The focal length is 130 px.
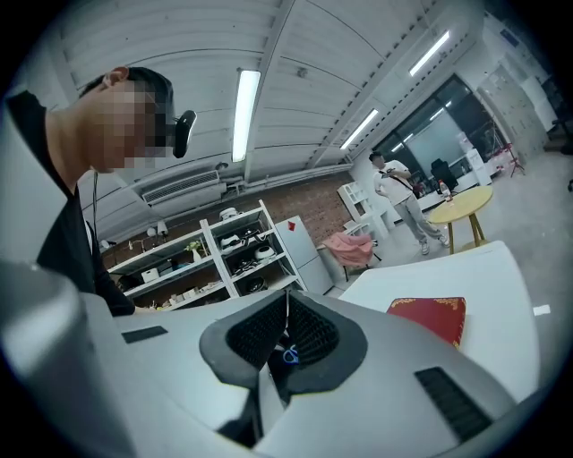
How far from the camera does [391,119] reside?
9.382 ft

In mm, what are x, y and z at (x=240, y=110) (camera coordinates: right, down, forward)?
(-505, -1200, 1135)

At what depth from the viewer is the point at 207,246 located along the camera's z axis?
1909 mm

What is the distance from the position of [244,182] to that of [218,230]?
3.618 ft

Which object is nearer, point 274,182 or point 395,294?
point 395,294

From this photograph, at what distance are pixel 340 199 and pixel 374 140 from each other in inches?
91.78

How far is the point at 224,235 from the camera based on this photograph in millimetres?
2465

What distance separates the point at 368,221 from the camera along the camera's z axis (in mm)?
3474

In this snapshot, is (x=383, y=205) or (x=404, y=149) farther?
(x=383, y=205)

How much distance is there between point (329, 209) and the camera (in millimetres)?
3734

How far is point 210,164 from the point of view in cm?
205.2

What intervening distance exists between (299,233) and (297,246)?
0.231m

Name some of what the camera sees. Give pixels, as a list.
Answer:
- red book [432,316]

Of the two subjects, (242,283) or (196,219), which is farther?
(196,219)

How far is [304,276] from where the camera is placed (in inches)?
87.45

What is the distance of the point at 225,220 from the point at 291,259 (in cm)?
123.8

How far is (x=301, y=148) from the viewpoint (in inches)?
115.21

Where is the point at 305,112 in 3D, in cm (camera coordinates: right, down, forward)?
(30.2, -194.4, 194.7)
